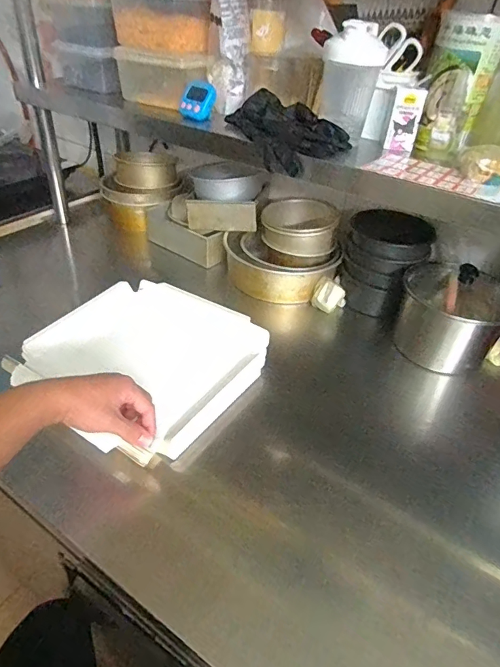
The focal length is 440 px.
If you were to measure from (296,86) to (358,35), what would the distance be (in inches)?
6.99

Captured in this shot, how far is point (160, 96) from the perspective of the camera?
814 millimetres

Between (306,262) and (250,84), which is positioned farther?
(306,262)

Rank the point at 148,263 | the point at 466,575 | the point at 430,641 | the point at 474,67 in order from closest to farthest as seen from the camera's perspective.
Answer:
1. the point at 430,641
2. the point at 466,575
3. the point at 474,67
4. the point at 148,263

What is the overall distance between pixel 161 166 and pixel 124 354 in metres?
0.641

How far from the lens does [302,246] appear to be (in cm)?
90.5

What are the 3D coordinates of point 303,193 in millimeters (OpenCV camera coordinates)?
(125, -325, 1015)

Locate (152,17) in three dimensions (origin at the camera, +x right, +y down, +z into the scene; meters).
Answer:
(-0.172, -0.554, 0.766)

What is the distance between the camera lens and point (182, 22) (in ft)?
2.448

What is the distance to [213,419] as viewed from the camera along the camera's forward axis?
2.110 ft

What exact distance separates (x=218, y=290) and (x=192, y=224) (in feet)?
0.515

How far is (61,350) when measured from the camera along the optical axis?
2.236 feet

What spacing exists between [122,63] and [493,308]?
0.835 m

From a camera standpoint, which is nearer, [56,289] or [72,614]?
[72,614]

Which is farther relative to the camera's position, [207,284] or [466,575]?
[207,284]

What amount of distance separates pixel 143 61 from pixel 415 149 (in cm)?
51.7

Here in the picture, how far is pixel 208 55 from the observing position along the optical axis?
0.792 metres

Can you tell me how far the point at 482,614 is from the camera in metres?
0.460

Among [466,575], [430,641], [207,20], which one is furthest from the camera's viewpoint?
[207,20]

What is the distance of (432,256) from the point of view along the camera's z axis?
854 millimetres

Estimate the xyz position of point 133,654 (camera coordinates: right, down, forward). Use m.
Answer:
(-0.270, 0.742, 1.011)

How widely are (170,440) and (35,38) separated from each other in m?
0.877

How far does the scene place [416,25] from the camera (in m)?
0.708
